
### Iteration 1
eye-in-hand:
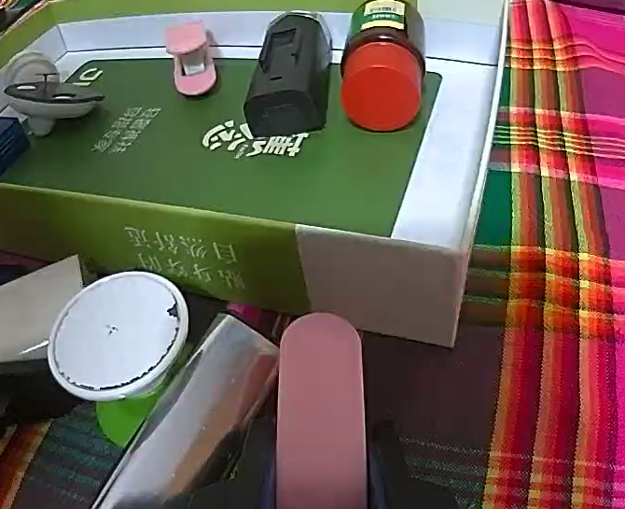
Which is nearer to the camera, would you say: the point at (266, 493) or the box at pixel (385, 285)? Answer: The point at (266, 493)

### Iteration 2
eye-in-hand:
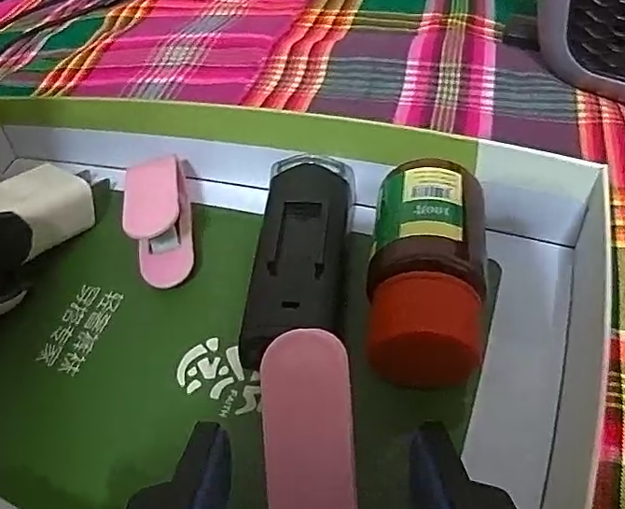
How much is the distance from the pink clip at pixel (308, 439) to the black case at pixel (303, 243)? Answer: 59 mm
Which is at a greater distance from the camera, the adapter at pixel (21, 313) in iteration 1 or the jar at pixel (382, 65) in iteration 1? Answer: The jar
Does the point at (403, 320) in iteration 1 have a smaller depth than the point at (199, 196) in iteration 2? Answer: Yes
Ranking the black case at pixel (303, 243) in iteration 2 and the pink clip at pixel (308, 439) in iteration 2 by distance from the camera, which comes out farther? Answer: The black case
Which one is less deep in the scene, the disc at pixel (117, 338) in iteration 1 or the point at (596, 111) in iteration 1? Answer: The disc at pixel (117, 338) in iteration 1
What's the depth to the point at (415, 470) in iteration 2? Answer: 107 mm
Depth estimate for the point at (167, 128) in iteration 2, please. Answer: 193 mm
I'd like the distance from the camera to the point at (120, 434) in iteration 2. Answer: 144 mm
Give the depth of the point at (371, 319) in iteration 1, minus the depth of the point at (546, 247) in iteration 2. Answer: -27 mm
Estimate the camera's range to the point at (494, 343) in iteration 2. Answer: 151 mm
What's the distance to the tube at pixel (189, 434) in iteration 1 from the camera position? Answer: 119 mm
